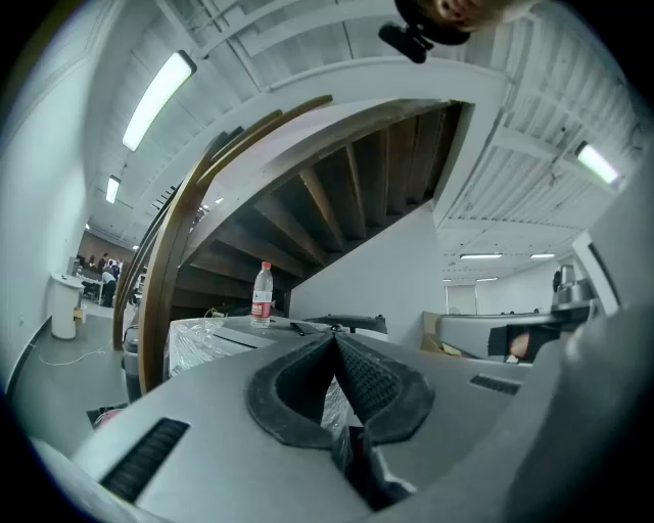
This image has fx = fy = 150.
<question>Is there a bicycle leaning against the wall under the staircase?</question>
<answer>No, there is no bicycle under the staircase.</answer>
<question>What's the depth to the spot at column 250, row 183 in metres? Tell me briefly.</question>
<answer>It's 0.67 m away.</answer>
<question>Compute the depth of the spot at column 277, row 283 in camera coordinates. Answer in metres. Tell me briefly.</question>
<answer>The depth is 1.57 m.</answer>
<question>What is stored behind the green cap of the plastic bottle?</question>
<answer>The bottle's cap is red, not green.</answer>
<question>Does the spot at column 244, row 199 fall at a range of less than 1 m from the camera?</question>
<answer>Yes</answer>
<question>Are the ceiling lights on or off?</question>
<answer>They are on.</answer>
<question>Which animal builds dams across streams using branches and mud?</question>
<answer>Beavers build dams from branches and mud.</answer>
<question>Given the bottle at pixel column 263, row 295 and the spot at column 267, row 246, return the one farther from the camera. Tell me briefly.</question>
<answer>The spot at column 267, row 246 is the farther one.</answer>
